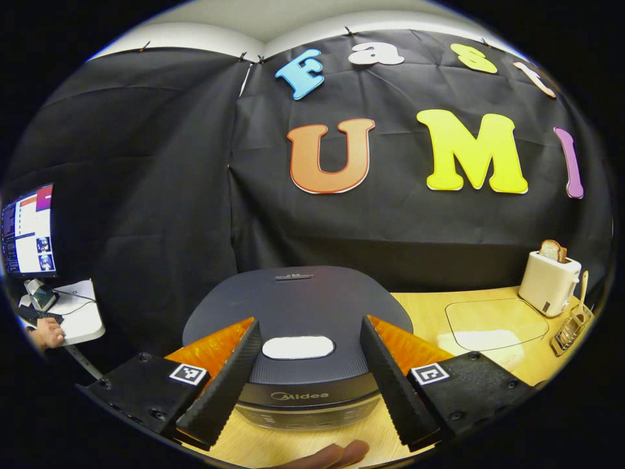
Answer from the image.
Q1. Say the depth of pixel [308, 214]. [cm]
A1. 60.7

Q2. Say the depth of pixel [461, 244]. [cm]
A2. 44.1

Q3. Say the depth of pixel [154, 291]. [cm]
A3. 57.8

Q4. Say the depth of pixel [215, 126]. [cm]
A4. 66.9

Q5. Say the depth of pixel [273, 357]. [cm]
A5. 11.1

